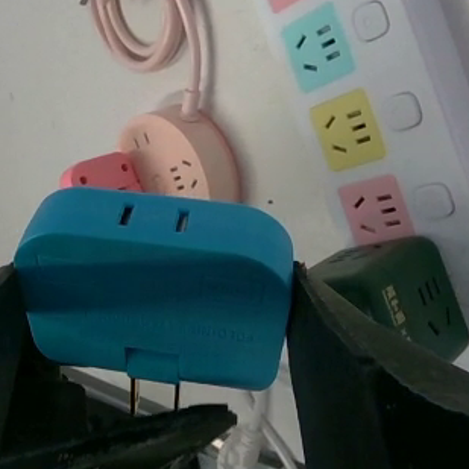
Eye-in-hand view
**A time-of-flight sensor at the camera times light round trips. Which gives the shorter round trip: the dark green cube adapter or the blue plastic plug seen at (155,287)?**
The blue plastic plug

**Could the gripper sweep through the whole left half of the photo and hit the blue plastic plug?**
Yes

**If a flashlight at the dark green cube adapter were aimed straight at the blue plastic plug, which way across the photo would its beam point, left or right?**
Left

